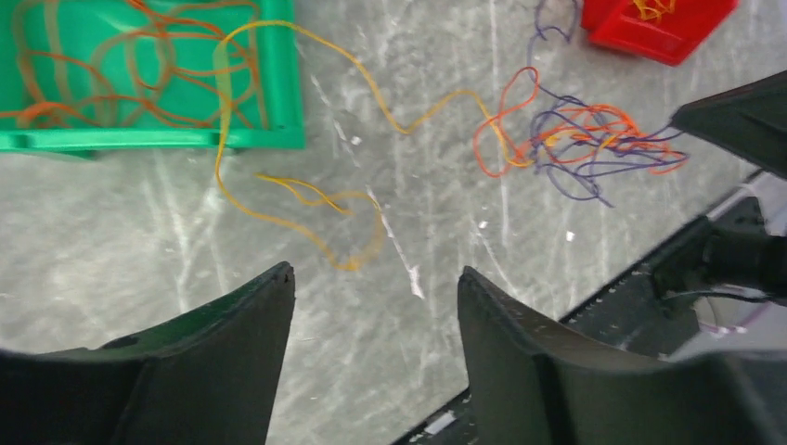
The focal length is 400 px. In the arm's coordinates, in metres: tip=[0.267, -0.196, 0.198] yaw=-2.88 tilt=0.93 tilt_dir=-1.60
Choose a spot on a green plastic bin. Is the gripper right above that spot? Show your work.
Green plastic bin: at (91, 19)
Spot straight below the gripper: (303, 243)
Offset right in the image ≈ -0.141 m
Offset up in the image ≈ 0.150 m
Image right, in the arm's axes = (cos(yaw), sin(yaw)) = (cos(-2.88), sin(-2.88)) = (-0.966, -0.259)
Image up, in the arm's axes = (-sin(yaw), cos(yaw)) = (0.259, -0.966)
Move = offset right · image right + offset up · image up = -0.141 · (-0.966, -0.259) + 0.150 · (0.259, -0.966) = (0.175, -0.108) m
Goal = tip + move = (0.267, -0.196) + (0.175, -0.108) = (0.442, -0.304) m
Length of the move = √(0.175² + (-0.108)²) = 0.206 m
Lined up (within 0.02 m)? 0.206 ≥ 0.02, so no
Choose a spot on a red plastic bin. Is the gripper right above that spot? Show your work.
Red plastic bin: at (664, 39)
Spot straight below the gripper: (303, 243)
Offset right in the image ≈ 0.341 m
Offset up in the image ≈ 0.200 m
Image right, in the arm's axes = (cos(yaw), sin(yaw)) = (cos(-2.88), sin(-2.88)) = (-0.966, -0.259)
Image up, in the arm's axes = (-sin(yaw), cos(yaw)) = (0.259, -0.966)
Move = offset right · image right + offset up · image up = 0.341 · (-0.966, -0.259) + 0.200 · (0.259, -0.966) = (-0.278, -0.282) m
Goal = tip + move = (0.267, -0.196) + (-0.278, -0.282) = (-0.011, -0.478) m
Length of the move = √((-0.278)² + (-0.282)²) = 0.396 m
Lined up (within 0.02 m)? 0.396 ≥ 0.02, so no
